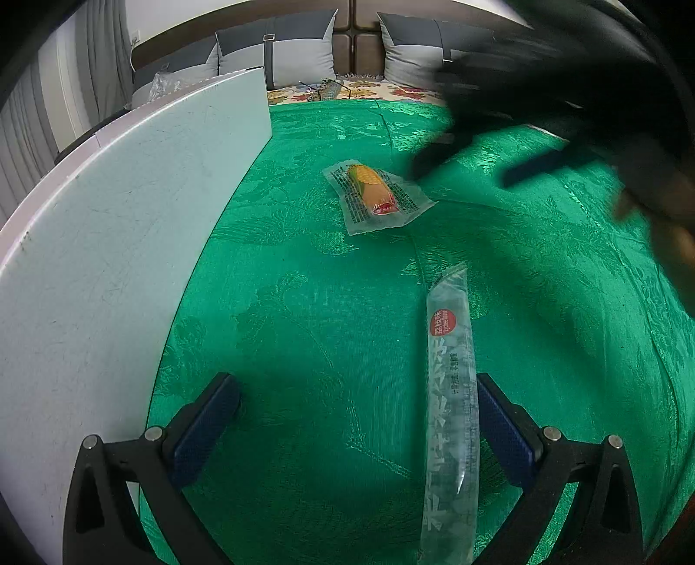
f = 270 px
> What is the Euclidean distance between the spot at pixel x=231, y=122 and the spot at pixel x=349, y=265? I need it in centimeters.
16.5 centimeters
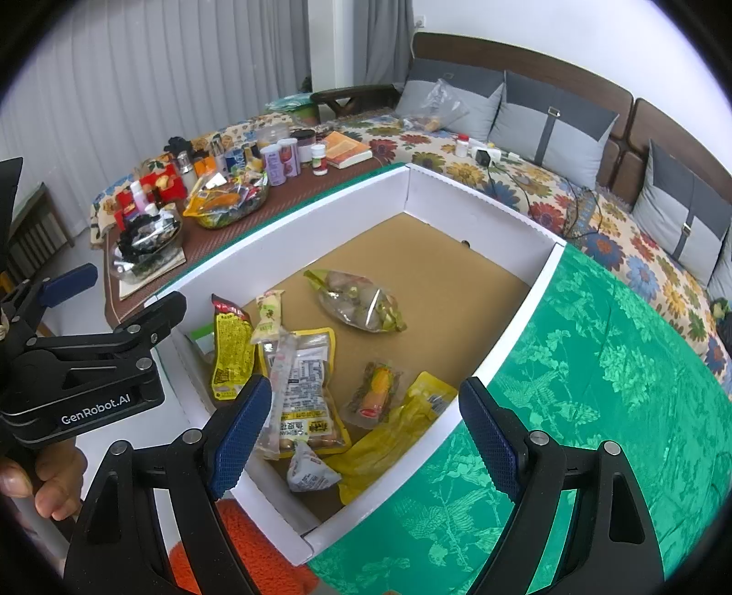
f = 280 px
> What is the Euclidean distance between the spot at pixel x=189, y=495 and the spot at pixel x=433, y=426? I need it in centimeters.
17.3 centimeters
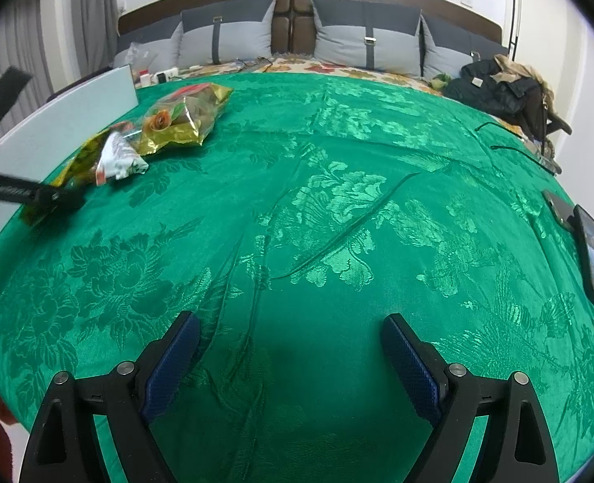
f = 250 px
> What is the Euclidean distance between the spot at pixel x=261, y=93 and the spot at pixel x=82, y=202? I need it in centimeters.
31.9 centimeters
